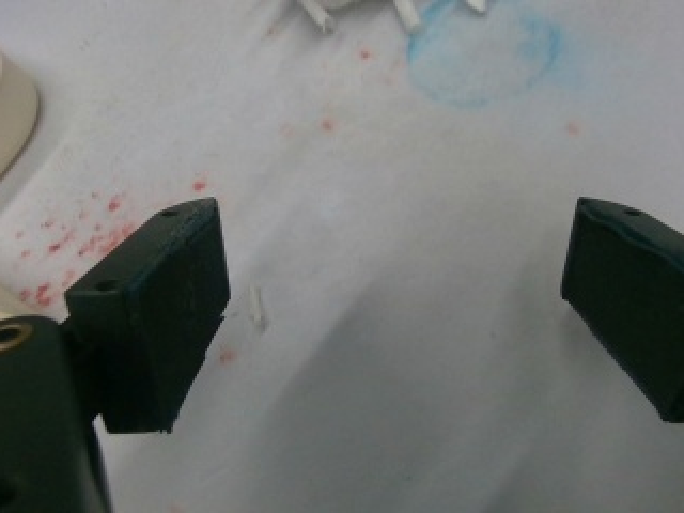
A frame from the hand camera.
Point (133,39) and point (618,293): which is further from the camera?
(a) point (618,293)
(b) point (133,39)
b
Is point (174,22) set back farther from the camera than point (582,332)?
(a) No
(b) Yes
b
Point (92,114) vs point (368,167): how much deeper into the scene is the first?
(a) 5cm
(b) 11cm
(c) 3cm
(d) 7cm
a
What's the z-distance of point (413,407) from the camera?
(a) 4cm
(b) 7cm
(c) 11cm
c
